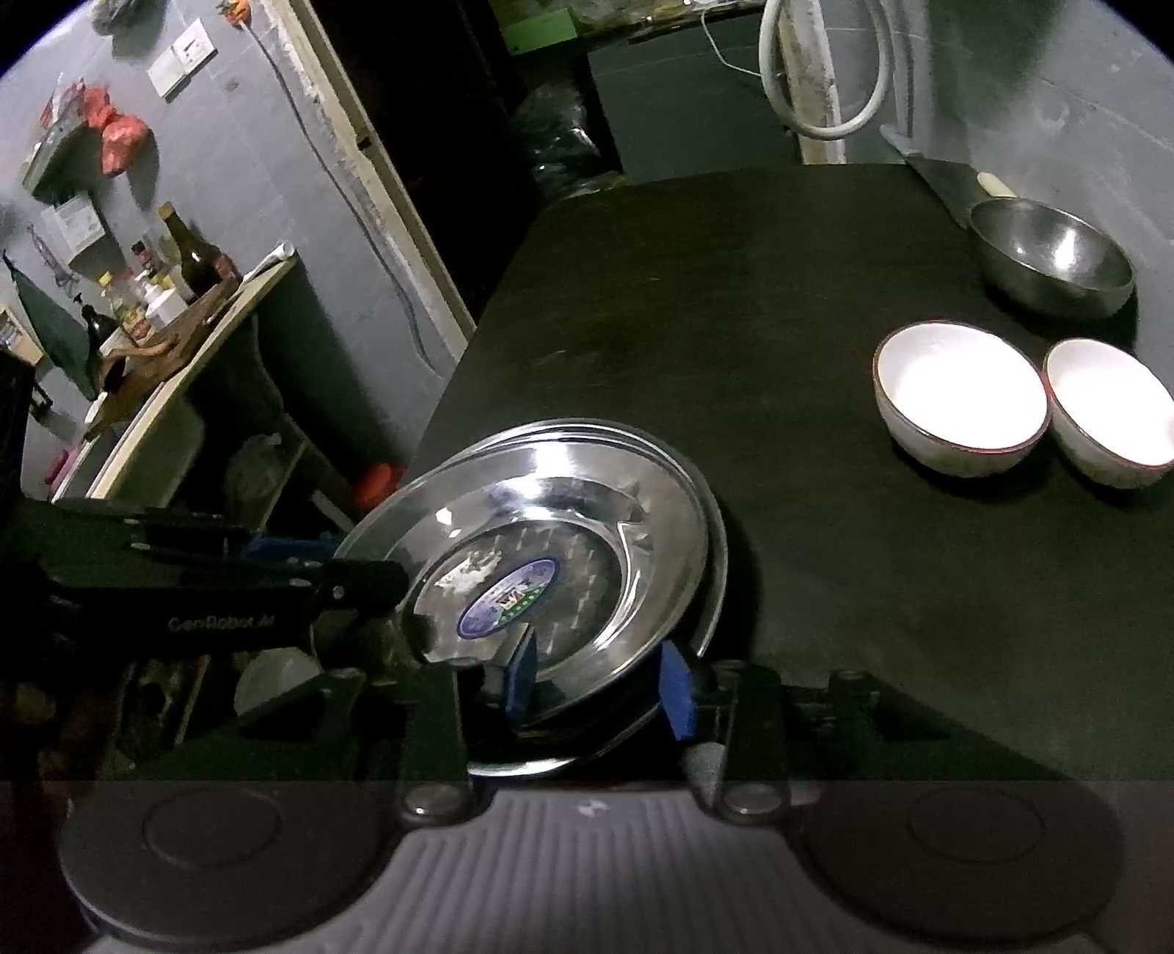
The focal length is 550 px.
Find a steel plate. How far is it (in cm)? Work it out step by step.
Pixel: (572, 534)
Opposite edges: (419, 655), (669, 455)
Size in the image = √((669 − 419)² + (655 − 455)²) = 320 px
True size ≈ 12.0 cm
Depth = focal length × true size / size in the image = 550 × 12.0 / 320 = 20.6 cm
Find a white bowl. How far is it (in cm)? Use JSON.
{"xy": [960, 398], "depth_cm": 19.9}
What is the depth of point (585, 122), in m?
1.422
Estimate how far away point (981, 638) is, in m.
0.167
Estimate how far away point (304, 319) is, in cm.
99.9
